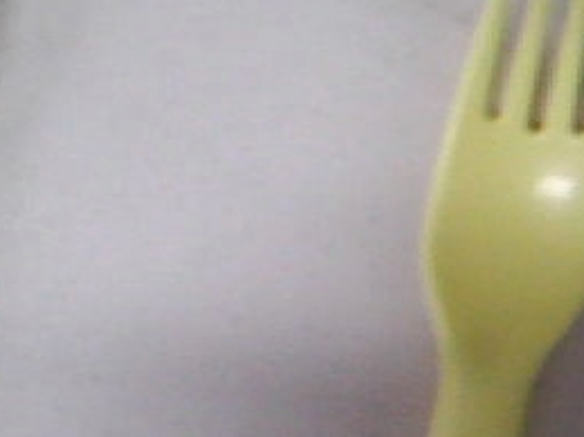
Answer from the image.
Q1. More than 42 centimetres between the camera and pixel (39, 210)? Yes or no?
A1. No

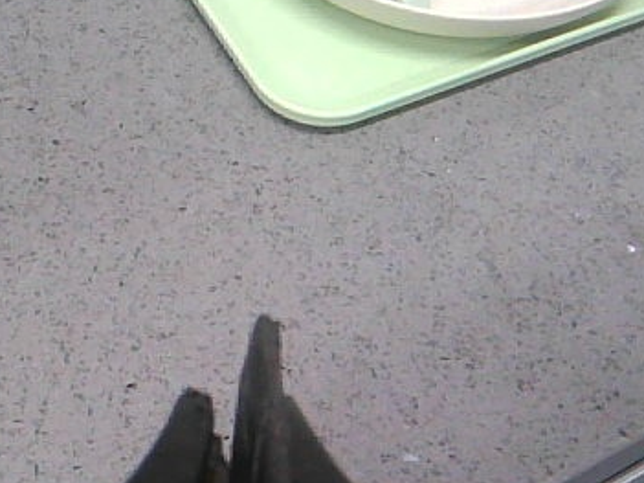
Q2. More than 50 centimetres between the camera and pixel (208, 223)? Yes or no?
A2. No

